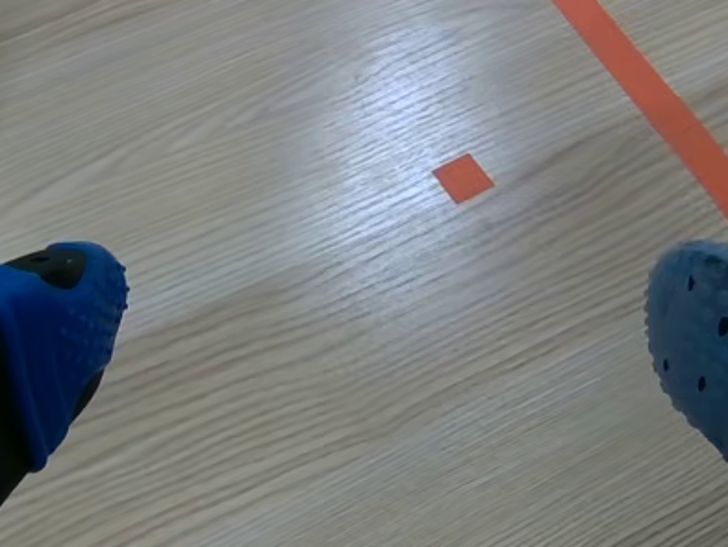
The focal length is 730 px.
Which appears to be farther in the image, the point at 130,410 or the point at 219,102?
the point at 219,102

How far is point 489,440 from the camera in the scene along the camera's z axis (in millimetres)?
280

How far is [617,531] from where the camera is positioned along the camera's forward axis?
26.9cm

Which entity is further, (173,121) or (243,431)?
(173,121)

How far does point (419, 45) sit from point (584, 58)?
0.078m

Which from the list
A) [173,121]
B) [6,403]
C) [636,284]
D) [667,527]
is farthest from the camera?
[173,121]

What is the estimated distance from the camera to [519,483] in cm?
27.4

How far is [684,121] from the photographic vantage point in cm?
33.5

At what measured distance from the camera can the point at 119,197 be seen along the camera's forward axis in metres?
0.316

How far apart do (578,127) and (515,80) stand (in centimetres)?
3.7

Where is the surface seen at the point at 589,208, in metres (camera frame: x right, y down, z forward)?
(0.097, -0.028, 0.317)

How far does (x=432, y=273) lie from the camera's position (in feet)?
0.999

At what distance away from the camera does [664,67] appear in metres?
0.347

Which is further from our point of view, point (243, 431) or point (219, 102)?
point (219, 102)

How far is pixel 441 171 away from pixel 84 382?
0.240 meters

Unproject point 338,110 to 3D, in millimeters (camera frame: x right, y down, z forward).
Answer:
(-12, -76, 334)

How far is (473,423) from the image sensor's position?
0.926 ft

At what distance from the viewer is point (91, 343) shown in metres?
0.102

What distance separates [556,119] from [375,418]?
16.0 centimetres

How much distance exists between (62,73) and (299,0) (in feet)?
0.398

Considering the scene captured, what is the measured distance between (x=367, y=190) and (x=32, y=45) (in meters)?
0.184

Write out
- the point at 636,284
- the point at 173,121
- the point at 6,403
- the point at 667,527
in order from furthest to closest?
the point at 173,121 > the point at 636,284 > the point at 667,527 > the point at 6,403

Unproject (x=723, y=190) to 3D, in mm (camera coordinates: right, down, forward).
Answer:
(156, -37, 322)
